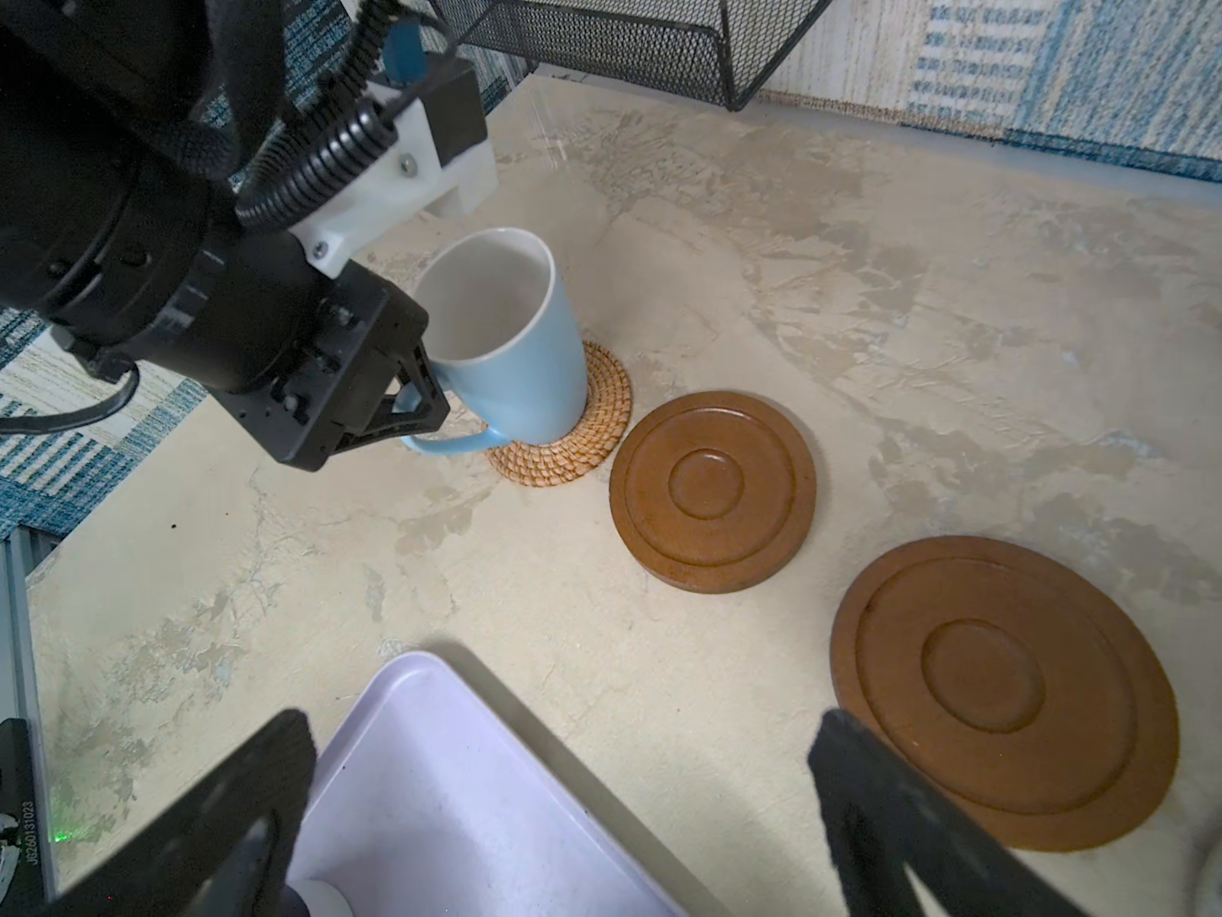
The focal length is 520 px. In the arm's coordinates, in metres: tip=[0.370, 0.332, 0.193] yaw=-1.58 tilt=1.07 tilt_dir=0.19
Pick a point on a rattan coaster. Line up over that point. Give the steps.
Rattan coaster: pixel (591, 429)
Where the gripper would land: (685, 778)
Gap right in the image ≈ -0.034 m
Gap up in the image ≈ 0.179 m
Image right, in the arm's axes = (cos(yaw), sin(yaw)) = (cos(-1.58), sin(-1.58)) = (-0.009, -1.000)
Image up, in the arm's axes = (-sin(yaw), cos(yaw)) = (1.000, -0.009)
Move = gap right × image right + gap up × image up = -0.034 × (-0.009, -1.000) + 0.179 × (1.000, -0.009) = (0.179, 0.032) m
New position = tip + move = (0.370, 0.332) + (0.179, 0.032) = (0.549, 0.364) m
Distance to move = √(0.179² + 0.032²) = 0.182 m
Lined up before moving (within 0.02 m)? 0.182 ≥ 0.02, so no
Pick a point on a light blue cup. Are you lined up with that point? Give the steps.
Light blue cup: pixel (512, 350)
Where the gripper would land: (685, 778)
Gap right in the image ≈ -0.045 m
Gap up in the image ≈ 0.162 m
Image right, in the arm's axes = (cos(yaw), sin(yaw)) = (cos(-1.58), sin(-1.58)) = (-0.009, -1.000)
Image up, in the arm's axes = (-sin(yaw), cos(yaw)) = (1.000, -0.009)
Move = gap right × image right + gap up × image up = -0.045 × (-0.009, -1.000) + 0.162 × (1.000, -0.009) = (0.162, 0.044) m
New position = tip + move = (0.370, 0.332) + (0.162, 0.044) = (0.532, 0.376) m
Distance to move = √(0.162² + 0.044²) = 0.168 m
Lined up (within 0.02 m)? 0.168 ≥ 0.02, so no
